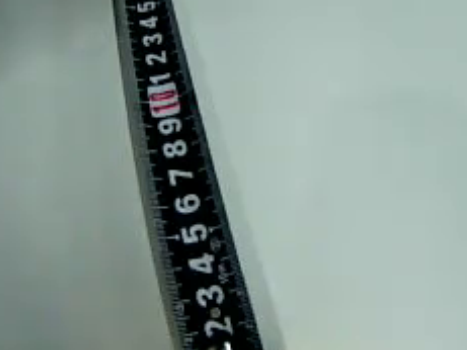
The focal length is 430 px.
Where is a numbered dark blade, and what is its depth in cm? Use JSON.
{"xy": [201, 278], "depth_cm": 12.2}
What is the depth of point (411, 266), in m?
0.139
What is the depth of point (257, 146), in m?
0.158
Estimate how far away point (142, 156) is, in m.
0.147
